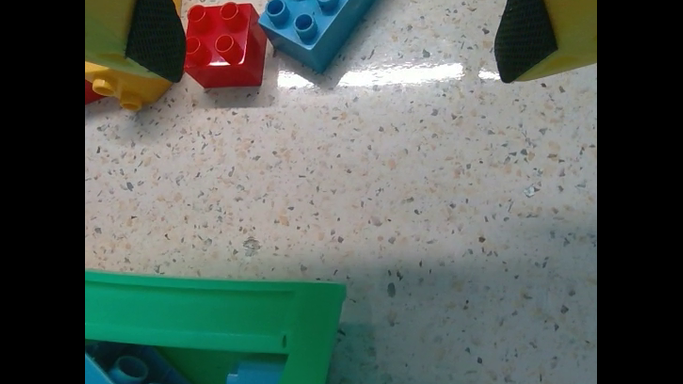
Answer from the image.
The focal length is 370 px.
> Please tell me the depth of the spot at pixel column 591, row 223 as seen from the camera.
Estimated at 14 centimetres.
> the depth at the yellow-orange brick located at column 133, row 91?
I'd say 18 centimetres.
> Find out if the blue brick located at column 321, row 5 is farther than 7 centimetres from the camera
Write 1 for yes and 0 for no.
1
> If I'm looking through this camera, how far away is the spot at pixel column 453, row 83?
Roughly 16 centimetres from the viewpoint.
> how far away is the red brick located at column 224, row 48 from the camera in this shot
Approximately 16 centimetres.
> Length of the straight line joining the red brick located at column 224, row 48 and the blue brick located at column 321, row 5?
5 centimetres
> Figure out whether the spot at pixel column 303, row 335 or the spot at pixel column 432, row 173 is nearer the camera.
It looks like the spot at pixel column 303, row 335 is nearer.
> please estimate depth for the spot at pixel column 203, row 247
Depth: 17 centimetres.
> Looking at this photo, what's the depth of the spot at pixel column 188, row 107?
Close to 18 centimetres.
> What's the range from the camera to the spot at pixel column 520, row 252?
Depth: 14 centimetres.
